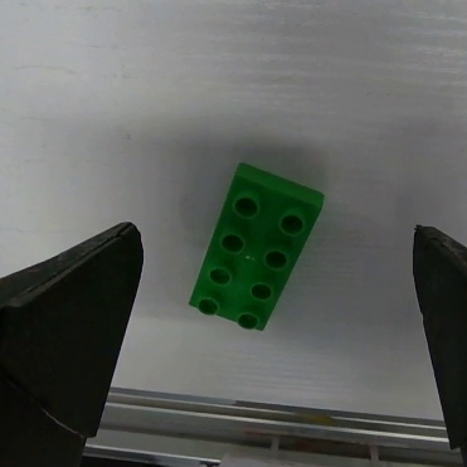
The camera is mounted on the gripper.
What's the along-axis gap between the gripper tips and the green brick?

1.7 cm

